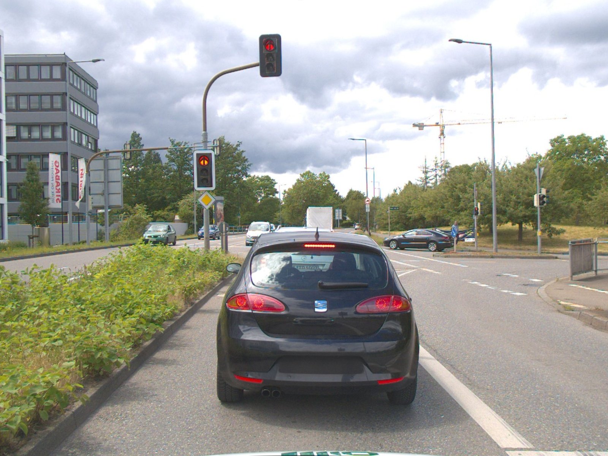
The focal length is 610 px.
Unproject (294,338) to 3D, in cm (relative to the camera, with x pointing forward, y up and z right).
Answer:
(472, -81, -7)

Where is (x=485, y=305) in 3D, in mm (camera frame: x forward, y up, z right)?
(12179, -1453, 3597)

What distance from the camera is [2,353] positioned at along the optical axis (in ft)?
19.5

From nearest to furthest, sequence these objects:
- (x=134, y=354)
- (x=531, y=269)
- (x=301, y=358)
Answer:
(x=301, y=358), (x=134, y=354), (x=531, y=269)

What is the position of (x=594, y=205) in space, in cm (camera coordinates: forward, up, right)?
(5287, 181, 2494)

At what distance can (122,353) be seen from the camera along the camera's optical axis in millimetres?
5595

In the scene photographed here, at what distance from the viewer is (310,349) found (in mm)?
4707

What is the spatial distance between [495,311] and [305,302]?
7251 mm

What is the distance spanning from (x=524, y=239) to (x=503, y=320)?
40.4m

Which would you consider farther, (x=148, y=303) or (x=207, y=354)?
(x=148, y=303)

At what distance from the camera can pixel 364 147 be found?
6656 centimetres

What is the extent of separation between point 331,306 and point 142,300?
3652 millimetres

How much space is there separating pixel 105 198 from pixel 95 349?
38509mm

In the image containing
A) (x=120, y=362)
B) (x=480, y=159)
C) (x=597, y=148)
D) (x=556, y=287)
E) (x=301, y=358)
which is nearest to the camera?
(x=301, y=358)

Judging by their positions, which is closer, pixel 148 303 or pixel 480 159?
pixel 148 303

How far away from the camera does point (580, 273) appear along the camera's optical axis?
18479 millimetres

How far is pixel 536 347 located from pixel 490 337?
0.85 metres

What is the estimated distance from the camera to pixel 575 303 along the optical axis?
1228 cm

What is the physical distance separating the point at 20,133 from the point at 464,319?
72.0 metres

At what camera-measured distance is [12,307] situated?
6918mm

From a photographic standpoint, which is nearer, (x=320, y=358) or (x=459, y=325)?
(x=320, y=358)

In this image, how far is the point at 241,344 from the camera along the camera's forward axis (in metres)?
4.80

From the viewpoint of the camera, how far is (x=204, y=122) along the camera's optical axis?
18.6m
